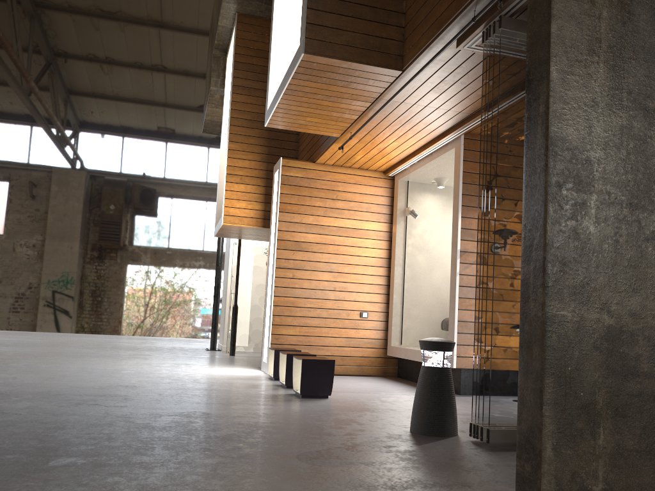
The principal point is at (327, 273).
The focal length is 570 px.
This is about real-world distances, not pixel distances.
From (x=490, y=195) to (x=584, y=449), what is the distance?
2291mm

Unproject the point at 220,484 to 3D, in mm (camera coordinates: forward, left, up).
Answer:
(2617, 495, -973)

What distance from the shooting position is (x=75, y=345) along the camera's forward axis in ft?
38.3

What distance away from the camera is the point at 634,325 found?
2114 mm

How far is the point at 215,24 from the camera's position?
10.5 m

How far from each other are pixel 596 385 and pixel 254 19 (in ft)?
29.3

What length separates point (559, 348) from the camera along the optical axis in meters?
2.02

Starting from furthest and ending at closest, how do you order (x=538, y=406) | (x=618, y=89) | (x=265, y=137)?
(x=265, y=137), (x=618, y=89), (x=538, y=406)

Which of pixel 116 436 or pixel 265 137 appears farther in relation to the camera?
pixel 265 137

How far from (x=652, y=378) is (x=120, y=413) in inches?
141

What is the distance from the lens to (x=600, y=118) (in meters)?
2.14

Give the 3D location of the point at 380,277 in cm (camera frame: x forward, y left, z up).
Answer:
(842, -78, -6)

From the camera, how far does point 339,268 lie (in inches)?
325

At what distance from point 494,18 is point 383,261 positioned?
4695mm

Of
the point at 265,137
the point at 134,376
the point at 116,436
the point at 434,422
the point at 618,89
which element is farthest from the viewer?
the point at 265,137

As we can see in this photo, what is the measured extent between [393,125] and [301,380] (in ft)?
10.1

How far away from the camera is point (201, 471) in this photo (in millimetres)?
2814

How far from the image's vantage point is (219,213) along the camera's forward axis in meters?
10.5

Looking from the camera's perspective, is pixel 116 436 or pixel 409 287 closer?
pixel 116 436

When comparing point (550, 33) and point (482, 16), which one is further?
point (482, 16)

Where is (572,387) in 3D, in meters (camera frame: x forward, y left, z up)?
(2.02, -0.88, -0.41)

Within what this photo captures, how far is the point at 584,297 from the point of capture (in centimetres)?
206

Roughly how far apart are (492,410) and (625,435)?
1745 millimetres
